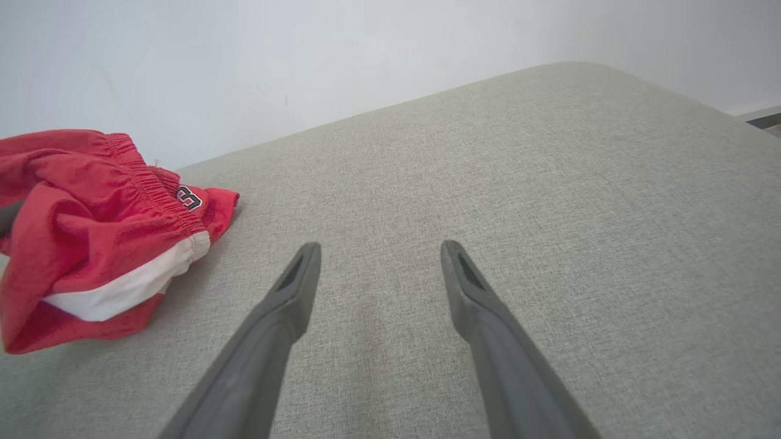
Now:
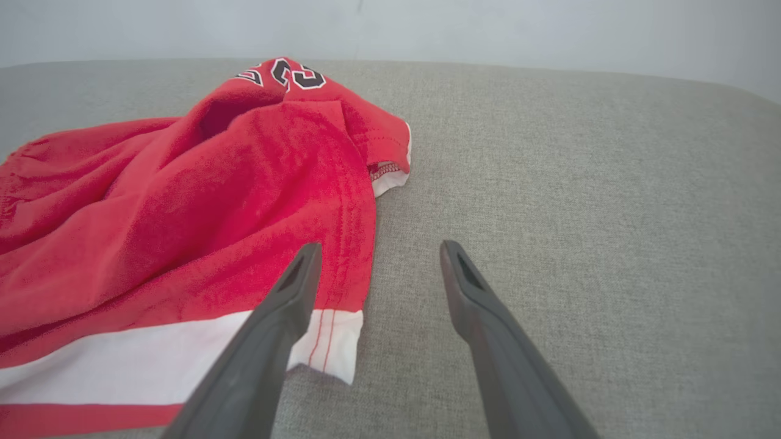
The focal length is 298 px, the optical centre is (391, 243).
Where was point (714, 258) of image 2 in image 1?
[526, 140]
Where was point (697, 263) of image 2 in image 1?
[513, 146]
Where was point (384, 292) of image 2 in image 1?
[315, 223]
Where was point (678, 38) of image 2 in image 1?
[507, 54]
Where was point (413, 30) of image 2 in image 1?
[327, 111]
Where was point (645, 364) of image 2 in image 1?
[486, 199]
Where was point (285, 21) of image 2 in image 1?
[235, 134]
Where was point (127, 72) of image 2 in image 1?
hidden
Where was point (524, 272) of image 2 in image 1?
[402, 185]
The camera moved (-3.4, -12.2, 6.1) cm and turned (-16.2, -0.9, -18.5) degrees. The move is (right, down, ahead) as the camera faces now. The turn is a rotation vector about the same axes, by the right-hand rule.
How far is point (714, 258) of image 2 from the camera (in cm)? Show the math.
Match in image 1: (526, 140)
Lens distortion: too large to triangulate
Depth by eye ~ 16.4 cm
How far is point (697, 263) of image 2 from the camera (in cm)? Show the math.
Match in image 1: (513, 146)
Lens distortion: too large to triangulate
Depth by eye ~ 16.2 cm
